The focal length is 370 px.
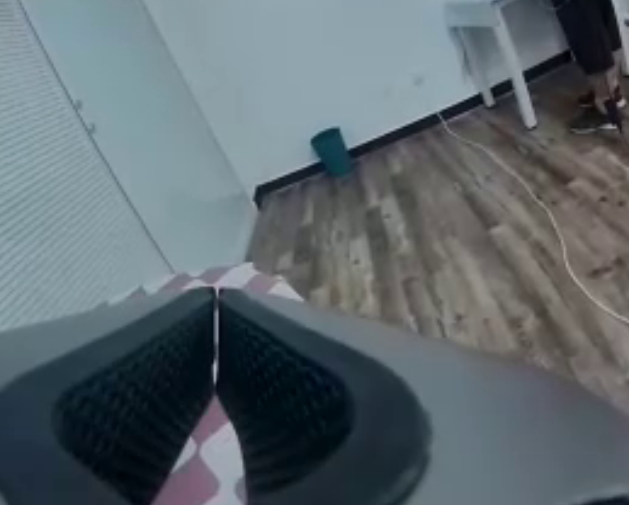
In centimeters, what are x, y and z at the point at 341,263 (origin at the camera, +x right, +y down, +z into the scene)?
(12.6, 5.3, 181.4)

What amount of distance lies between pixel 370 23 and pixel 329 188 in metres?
1.143

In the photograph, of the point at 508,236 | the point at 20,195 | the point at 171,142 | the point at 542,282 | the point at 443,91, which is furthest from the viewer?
the point at 443,91

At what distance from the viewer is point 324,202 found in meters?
2.328

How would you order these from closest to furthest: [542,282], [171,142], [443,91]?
[542,282] → [171,142] → [443,91]

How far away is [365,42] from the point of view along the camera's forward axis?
7.139 ft

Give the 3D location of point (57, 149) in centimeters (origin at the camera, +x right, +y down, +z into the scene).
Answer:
(-86.3, -29.8, 100.9)

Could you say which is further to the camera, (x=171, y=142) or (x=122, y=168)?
(x=171, y=142)

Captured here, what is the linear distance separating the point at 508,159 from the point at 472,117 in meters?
0.649

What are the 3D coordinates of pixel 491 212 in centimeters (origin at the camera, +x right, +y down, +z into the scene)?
(78.8, -14.0, 163.3)

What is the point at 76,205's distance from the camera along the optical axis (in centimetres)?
106.3

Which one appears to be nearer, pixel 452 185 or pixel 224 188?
pixel 452 185

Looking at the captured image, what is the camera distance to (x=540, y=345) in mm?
1098

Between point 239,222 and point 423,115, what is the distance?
1480 mm

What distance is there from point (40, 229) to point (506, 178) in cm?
195.2

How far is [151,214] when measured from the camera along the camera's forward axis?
1.457m

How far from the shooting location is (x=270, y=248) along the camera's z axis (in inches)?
84.98

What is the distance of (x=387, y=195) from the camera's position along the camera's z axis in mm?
2098

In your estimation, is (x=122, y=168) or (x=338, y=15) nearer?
(x=122, y=168)

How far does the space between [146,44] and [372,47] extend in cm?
149.4

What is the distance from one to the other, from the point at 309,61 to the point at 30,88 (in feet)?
5.880

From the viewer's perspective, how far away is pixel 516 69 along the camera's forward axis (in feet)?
6.068

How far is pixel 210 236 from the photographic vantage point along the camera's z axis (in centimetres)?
189.5
